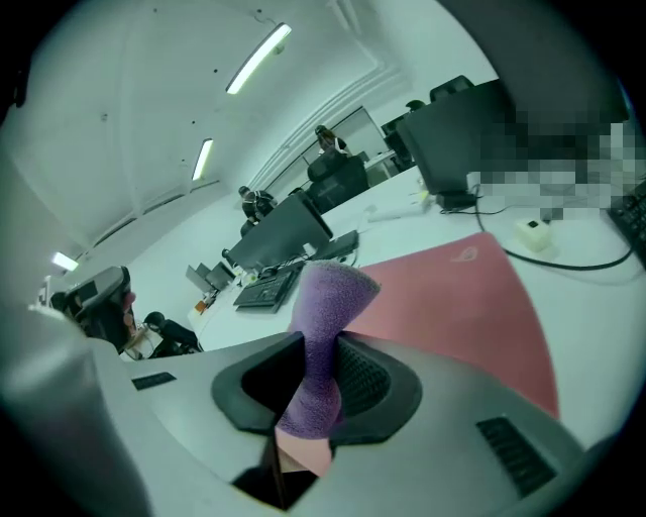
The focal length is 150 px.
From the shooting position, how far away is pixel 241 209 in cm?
444.7

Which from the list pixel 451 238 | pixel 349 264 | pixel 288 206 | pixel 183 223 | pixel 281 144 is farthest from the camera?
pixel 183 223

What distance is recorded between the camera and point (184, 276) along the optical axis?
289.7 cm

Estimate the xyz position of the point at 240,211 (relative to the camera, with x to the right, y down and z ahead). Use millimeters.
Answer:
(-2516, -1430, 4405)

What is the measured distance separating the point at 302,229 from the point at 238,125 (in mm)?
3885

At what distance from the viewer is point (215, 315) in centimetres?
93.8

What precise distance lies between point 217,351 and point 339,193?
4.087 feet

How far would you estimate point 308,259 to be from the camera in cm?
62.6

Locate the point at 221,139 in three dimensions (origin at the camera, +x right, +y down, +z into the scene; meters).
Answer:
(-2.312, -2.737, 2.678)

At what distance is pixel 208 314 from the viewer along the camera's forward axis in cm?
113.3

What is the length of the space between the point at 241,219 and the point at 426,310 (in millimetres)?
5061

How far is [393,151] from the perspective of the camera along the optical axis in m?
2.017

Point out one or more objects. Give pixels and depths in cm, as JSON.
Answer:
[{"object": "cloth", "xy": [329, 304], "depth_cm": 9.8}]

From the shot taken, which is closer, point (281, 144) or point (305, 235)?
point (305, 235)

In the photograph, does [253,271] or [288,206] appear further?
[253,271]

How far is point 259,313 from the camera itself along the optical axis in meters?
0.539

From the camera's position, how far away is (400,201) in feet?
1.582

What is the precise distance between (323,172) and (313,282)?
4.005ft
